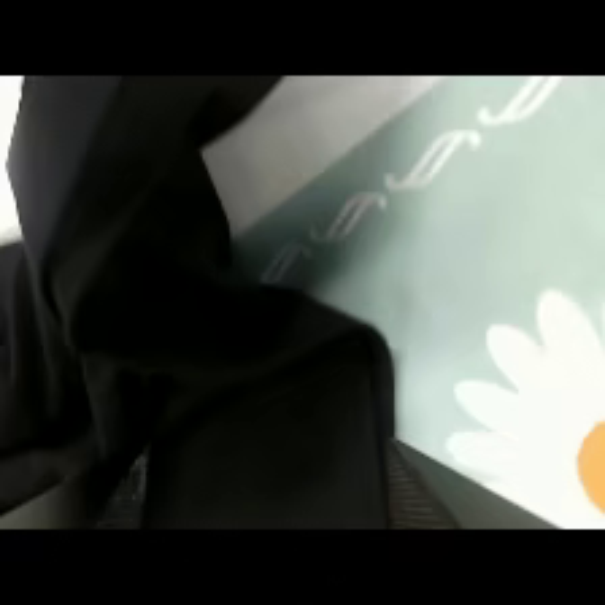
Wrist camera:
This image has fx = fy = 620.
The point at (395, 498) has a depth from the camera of 0.185 m.
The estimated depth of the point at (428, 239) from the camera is 0.204 m.
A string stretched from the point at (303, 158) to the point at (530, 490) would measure 0.138 m.
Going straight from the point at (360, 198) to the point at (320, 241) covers 0.023 m.
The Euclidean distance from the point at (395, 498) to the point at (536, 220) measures 0.093 m.
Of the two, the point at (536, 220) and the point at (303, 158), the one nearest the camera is the point at (536, 220).
